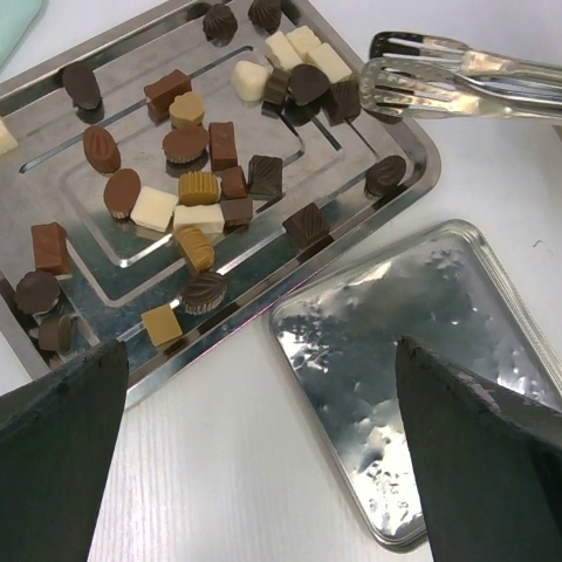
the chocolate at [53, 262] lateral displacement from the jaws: Left: 14.1 centimetres
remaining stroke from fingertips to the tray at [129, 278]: 15.1 centimetres
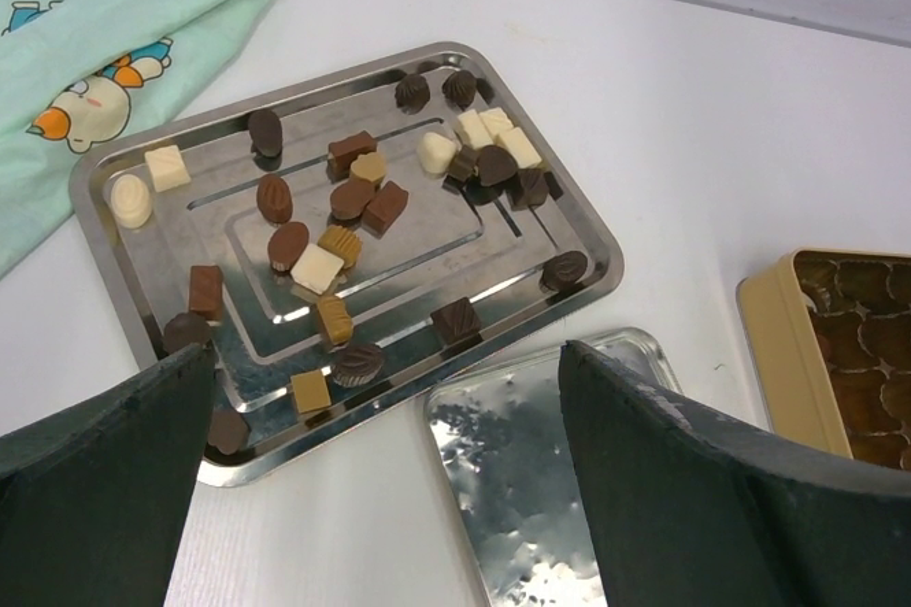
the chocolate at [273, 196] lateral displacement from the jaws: Left: 8.1 centimetres
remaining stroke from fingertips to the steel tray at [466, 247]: 22.0 centimetres
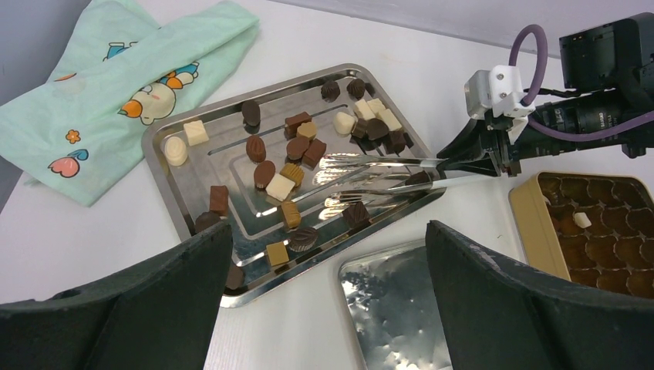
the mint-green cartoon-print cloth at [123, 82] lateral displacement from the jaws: Left: 25.4 centimetres
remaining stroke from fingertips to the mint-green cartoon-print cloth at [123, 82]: 28.0 centimetres
